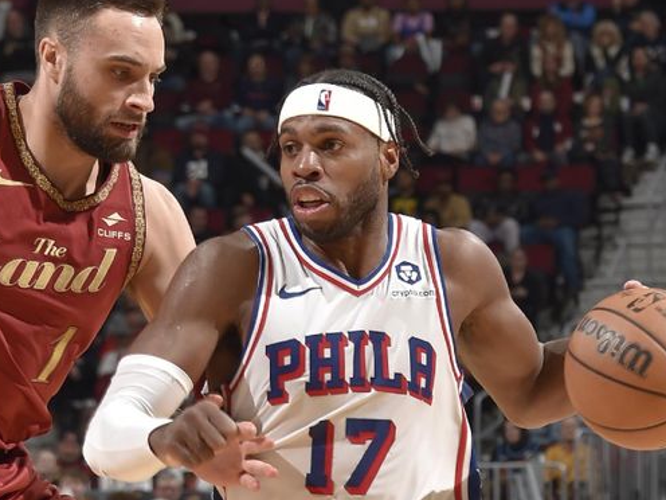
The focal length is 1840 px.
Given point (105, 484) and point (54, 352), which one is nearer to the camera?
point (54, 352)

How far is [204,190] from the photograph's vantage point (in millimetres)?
17339

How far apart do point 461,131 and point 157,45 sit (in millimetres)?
13297

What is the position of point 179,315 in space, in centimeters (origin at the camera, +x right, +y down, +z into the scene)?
(-39, 17, 475)

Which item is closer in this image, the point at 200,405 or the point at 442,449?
the point at 200,405

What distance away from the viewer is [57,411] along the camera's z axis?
15.8 m

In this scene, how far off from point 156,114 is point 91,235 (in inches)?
561

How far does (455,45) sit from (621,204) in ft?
9.11

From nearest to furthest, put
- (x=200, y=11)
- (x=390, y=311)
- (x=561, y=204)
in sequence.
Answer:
1. (x=390, y=311)
2. (x=561, y=204)
3. (x=200, y=11)

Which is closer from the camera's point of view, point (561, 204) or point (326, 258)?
point (326, 258)

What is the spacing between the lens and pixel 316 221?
4877 mm

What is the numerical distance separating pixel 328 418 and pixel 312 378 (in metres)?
0.11

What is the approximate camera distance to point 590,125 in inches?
710

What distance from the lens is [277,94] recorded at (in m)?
18.9

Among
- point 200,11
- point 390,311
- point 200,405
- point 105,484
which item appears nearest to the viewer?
point 200,405

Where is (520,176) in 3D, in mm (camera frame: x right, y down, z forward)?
(1799, -702, 17630)

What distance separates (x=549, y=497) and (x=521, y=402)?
8.50 meters

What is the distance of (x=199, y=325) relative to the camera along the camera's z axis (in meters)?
4.76

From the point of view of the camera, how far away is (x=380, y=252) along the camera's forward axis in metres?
5.02

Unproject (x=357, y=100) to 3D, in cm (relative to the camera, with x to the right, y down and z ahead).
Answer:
(7, -41, 498)

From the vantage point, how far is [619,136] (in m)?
18.4

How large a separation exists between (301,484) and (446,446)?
16.4 inches

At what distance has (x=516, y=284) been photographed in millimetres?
15900
